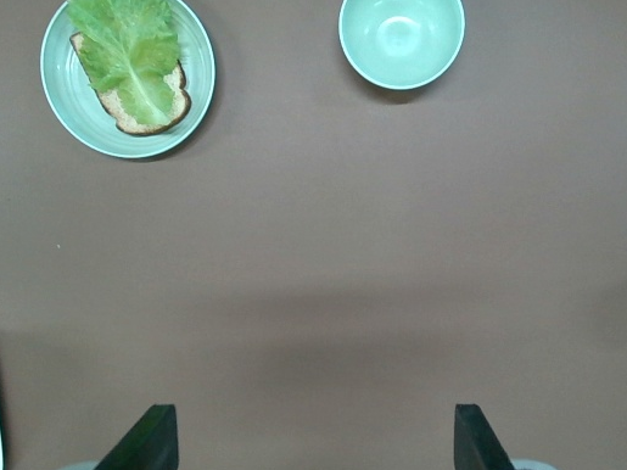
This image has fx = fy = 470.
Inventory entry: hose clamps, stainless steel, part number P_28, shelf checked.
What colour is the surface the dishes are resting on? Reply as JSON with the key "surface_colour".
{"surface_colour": "greyish brown"}
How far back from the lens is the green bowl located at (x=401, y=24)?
53.9cm
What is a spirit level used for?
A spirit level is used to check whether a surface is perfectly horizontal or vertical.
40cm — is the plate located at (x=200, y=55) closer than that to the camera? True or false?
False
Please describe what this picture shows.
A slice of bread topped with lettuce sits on a pale green plate, with an empty pale green bowl to its right and two dark gripper fingers at the bottom edge.
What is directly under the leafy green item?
A slice of bread
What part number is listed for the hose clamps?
The part number listed for the hose clamps is P_28.
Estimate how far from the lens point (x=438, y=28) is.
52.5cm
